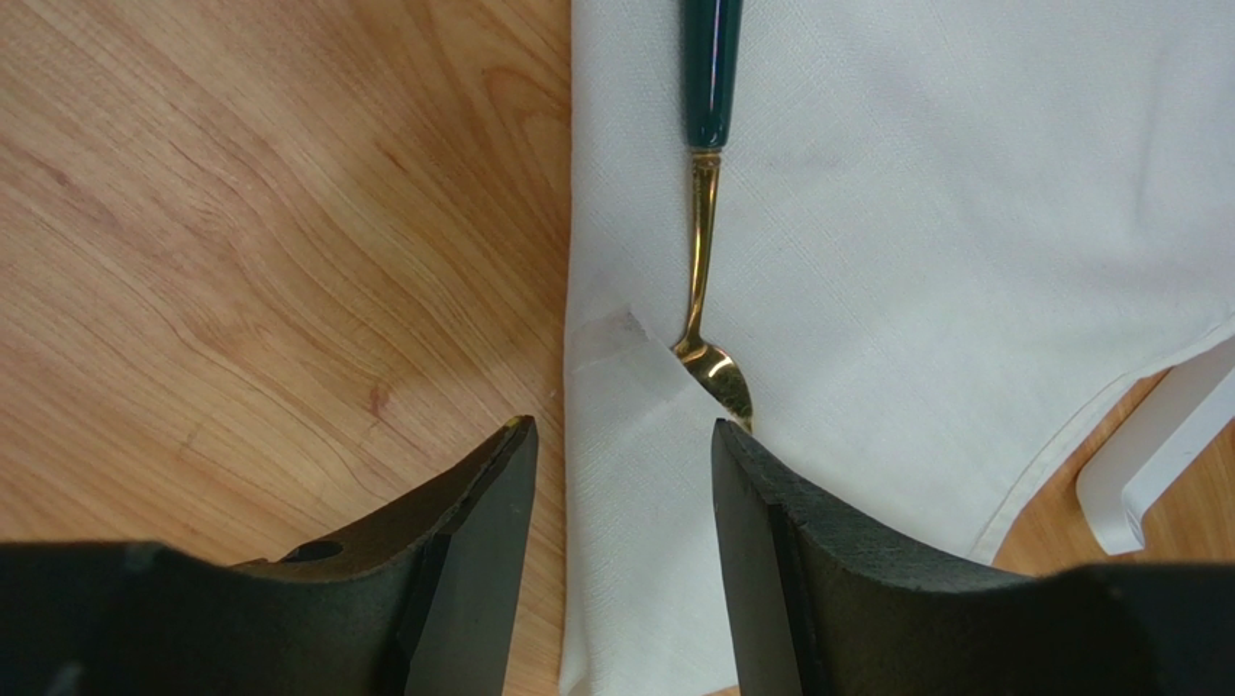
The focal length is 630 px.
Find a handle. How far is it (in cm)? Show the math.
Location: (709, 86)
Edge pixels: (683, 75), (734, 75)
Apparent size = 734 - 683 = 51 px
Real size: about 1.3 cm
Depth = focal length * real size / apparent size = 630 * 1.3 / 51 = 16.1 cm
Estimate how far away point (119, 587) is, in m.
0.032
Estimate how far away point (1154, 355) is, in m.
0.261
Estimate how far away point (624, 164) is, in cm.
16.0
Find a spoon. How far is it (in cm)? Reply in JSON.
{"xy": [705, 42], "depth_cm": 14.9}
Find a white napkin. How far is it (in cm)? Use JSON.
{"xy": [976, 253], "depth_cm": 21.4}
